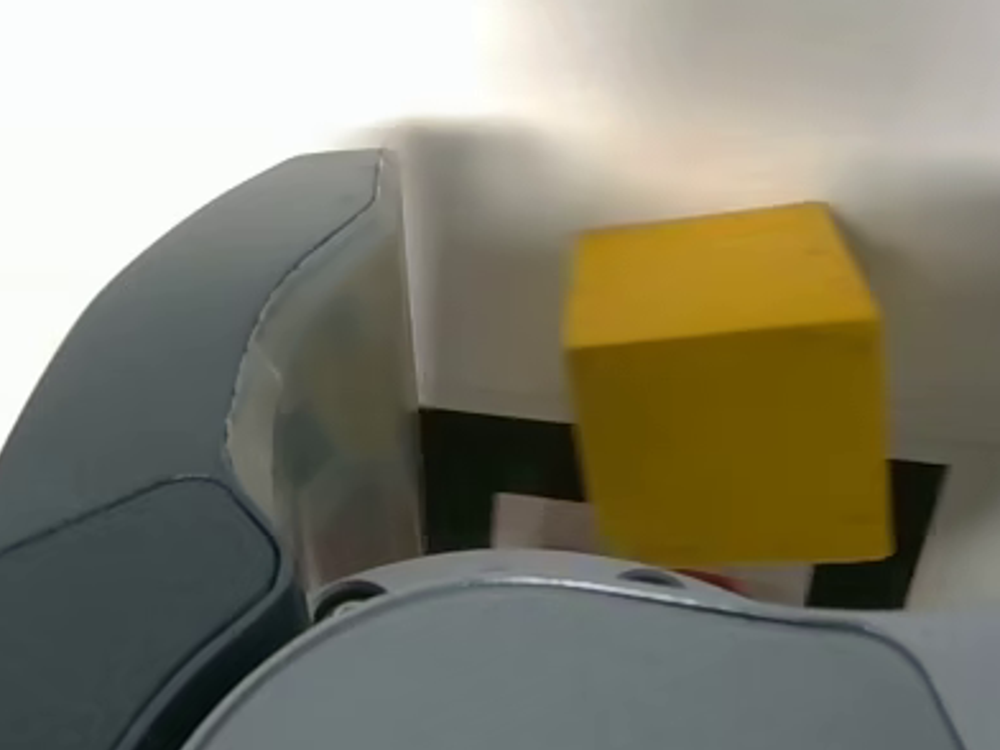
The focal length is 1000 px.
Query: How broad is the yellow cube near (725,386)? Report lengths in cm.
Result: 4.1
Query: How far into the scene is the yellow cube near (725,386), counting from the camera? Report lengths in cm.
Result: 13.5
